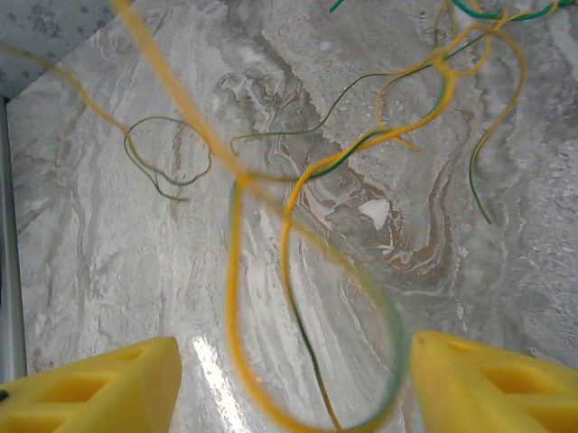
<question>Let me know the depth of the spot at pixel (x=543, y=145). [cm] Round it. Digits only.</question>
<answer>21</answer>
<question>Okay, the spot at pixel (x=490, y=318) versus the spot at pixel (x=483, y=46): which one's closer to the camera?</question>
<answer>spot at pixel (x=490, y=318)</answer>
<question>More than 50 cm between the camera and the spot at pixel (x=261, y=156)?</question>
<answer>No.</answer>
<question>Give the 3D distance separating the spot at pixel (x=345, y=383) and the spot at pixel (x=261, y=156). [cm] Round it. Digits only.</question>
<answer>18</answer>
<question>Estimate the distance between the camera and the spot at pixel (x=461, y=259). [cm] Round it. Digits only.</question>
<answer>20</answer>
